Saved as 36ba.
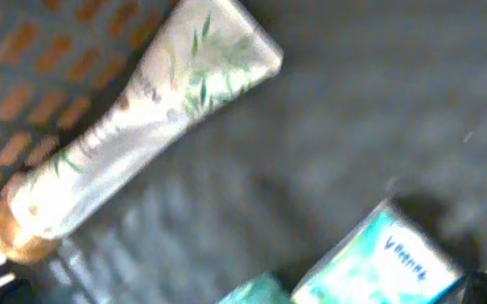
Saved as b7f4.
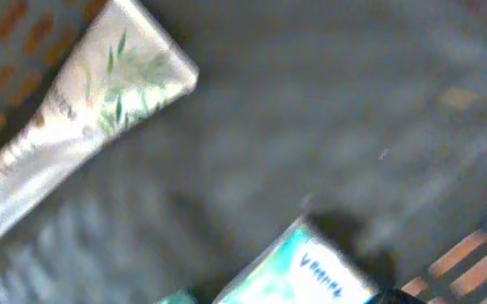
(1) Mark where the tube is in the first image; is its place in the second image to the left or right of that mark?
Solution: Left
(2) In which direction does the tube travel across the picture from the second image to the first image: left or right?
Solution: Right
